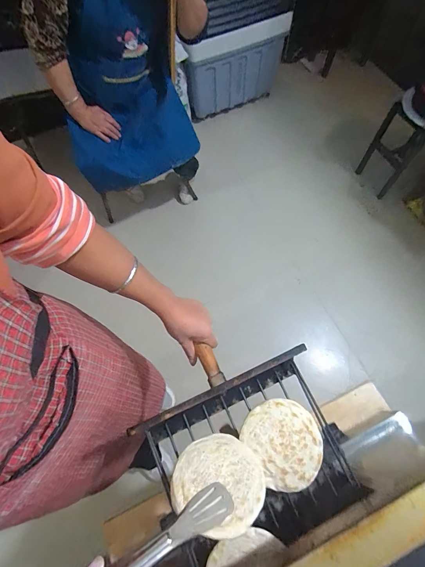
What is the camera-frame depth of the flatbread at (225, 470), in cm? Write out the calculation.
Opposite edges: (219, 432), (219, 540)
Real size parallel to the image plane ≈ 15.1 cm
Size in the image = 540 - 432 = 108 px
Focal length ≈ 290 px
Depth = focal length × real size / size in the image = 290 × 15.1 / 108 = 40.5 cm
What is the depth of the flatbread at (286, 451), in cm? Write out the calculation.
Opposite edges: (281, 398), (281, 492)
Real size parallel to the image plane ≈ 14.6 cm
Size in the image = 492 - 398 = 94 px
Depth = focal length × real size / size in the image = 290 × 14.6 / 94 = 45.0 cm
